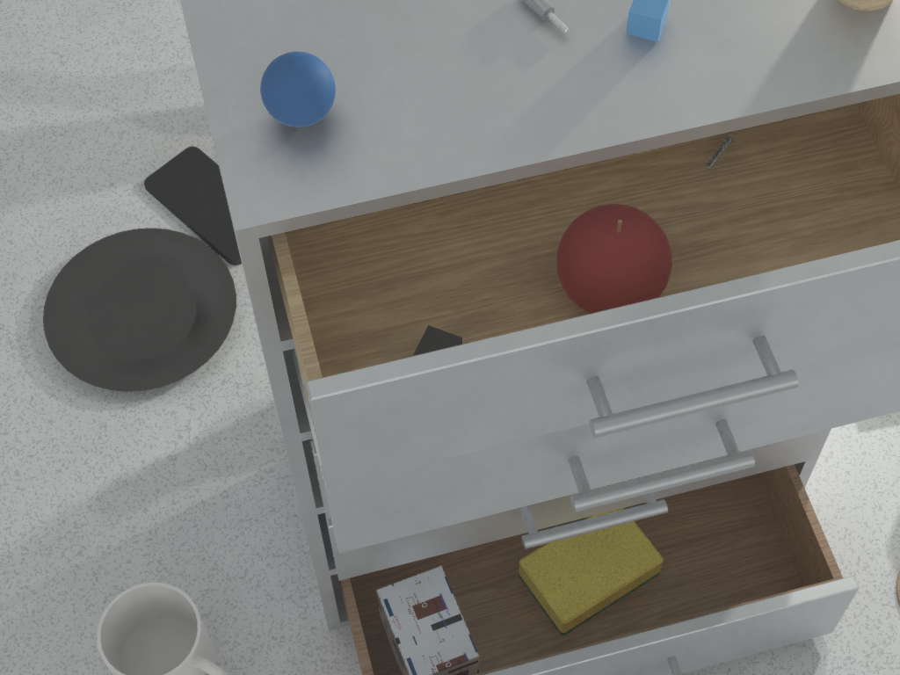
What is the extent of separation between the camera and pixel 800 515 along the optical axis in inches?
53.08

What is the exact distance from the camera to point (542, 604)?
137.0 centimetres

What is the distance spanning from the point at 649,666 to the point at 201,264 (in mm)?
630

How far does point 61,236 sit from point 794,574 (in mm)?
836

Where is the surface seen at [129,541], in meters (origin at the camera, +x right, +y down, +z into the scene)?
(-0.305, 0.195, 1.437)

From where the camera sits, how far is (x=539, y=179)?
100.5 centimetres

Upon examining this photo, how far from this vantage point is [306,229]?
98.7 cm

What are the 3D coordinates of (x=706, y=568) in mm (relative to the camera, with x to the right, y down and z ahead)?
(238, 214, 1400)

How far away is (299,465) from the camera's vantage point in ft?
3.590

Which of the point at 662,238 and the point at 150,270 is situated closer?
the point at 662,238

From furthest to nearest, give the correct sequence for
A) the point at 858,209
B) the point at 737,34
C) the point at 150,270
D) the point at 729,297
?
the point at 150,270, the point at 858,209, the point at 737,34, the point at 729,297

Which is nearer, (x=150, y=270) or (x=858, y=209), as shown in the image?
(x=858, y=209)

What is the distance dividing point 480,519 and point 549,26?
0.470m

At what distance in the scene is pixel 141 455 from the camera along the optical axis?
4.866 ft

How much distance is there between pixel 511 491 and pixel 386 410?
192 millimetres

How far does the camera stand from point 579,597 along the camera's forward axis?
4.433 feet

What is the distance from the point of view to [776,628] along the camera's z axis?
131.0cm
